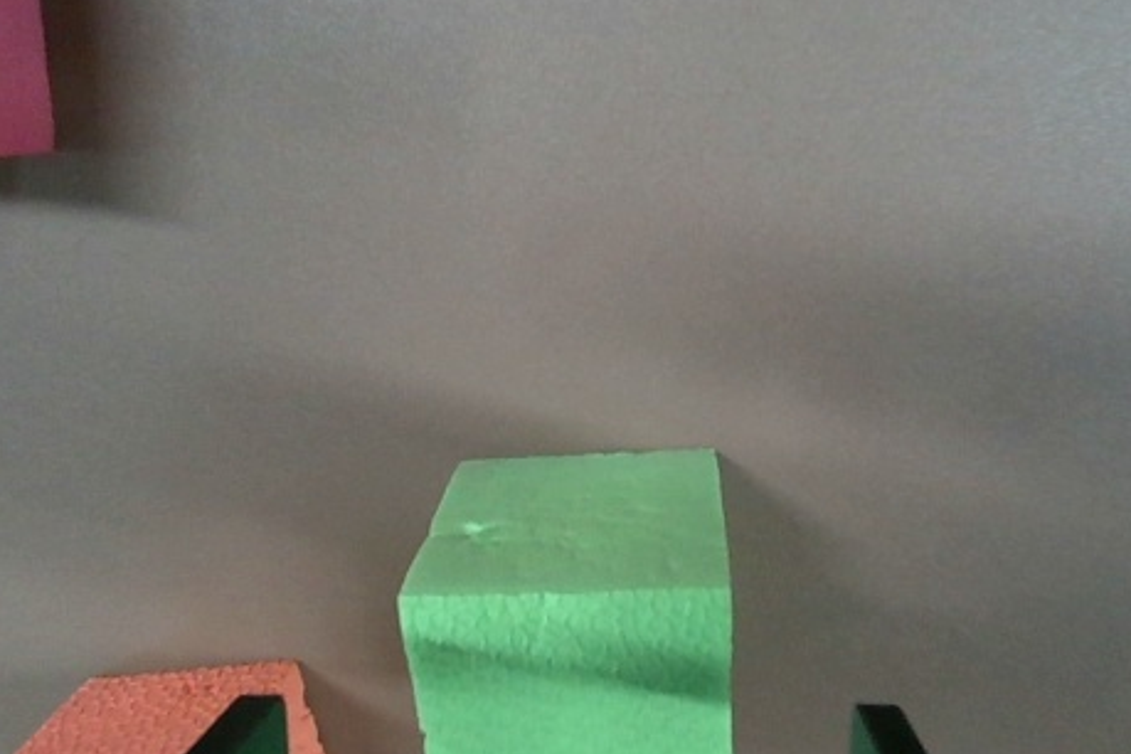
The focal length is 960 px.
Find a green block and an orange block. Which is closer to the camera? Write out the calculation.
Green block: at (575, 651), depth ≈ 17.3 cm
Orange block: at (144, 725), depth ≈ 22.8 cm
Compare the depths: 17.3 < 22.8
Answer: green block
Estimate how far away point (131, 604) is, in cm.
24.5
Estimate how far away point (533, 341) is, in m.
0.216
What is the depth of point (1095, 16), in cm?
18.9
